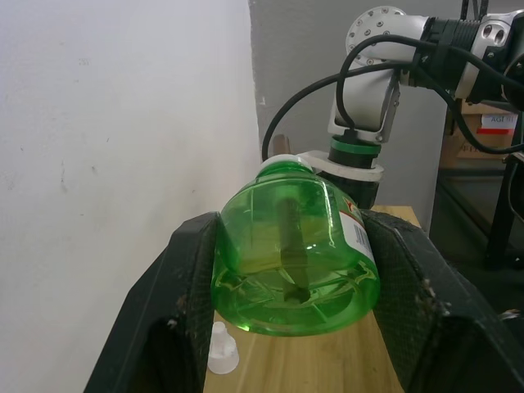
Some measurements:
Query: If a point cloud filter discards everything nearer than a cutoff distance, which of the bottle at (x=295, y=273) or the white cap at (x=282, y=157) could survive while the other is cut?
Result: The white cap
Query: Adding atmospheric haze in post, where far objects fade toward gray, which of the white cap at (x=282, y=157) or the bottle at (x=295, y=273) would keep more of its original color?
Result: The bottle
